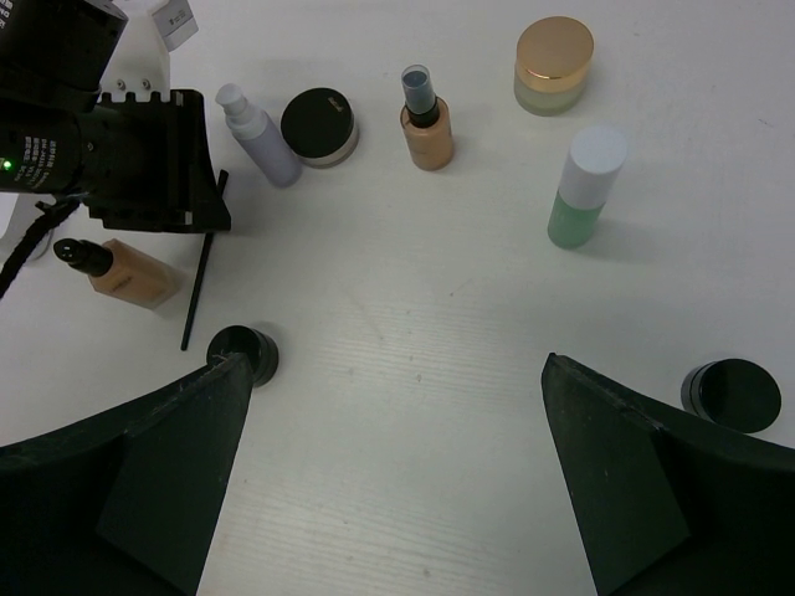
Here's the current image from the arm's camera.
Q1. In this image, how far are the gripper's fingertips from the green-white bottle?
A1. about 18.1 cm

Q2. Is the tan compact at column 555, row 46 within a radius of 18 cm around the gripper fingertips?
A2. no

